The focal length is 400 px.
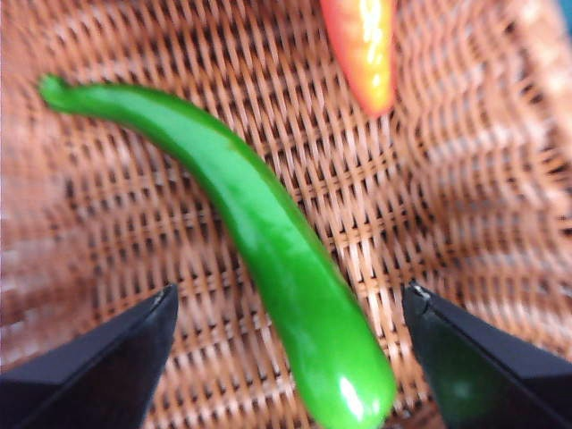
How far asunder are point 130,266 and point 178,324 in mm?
55

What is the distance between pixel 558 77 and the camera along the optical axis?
4.54 inches

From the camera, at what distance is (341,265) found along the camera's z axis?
0.158 metres

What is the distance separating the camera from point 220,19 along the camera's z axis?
0.542 feet

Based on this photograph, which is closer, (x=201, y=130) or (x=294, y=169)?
(x=201, y=130)

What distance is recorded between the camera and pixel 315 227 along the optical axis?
0.159 m

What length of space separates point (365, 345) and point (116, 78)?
136 millimetres

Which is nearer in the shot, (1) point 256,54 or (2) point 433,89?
(2) point 433,89

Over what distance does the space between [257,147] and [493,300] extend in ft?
0.337

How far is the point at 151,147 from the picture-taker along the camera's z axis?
0.525 feet

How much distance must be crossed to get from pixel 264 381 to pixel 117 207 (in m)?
0.086

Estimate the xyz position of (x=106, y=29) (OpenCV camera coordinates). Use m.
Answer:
(-0.074, -0.074, 0.163)

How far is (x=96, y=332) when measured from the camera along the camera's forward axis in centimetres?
8.3

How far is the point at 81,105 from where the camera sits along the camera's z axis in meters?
0.150

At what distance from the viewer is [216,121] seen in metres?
0.142

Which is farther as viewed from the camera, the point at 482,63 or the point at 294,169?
the point at 294,169

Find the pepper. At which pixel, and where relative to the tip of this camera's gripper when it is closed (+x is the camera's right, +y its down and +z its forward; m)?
[258, 228], offset (-0.011, -0.023, -0.003)

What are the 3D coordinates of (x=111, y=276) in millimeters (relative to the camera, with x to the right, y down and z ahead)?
(-68, 23, 153)
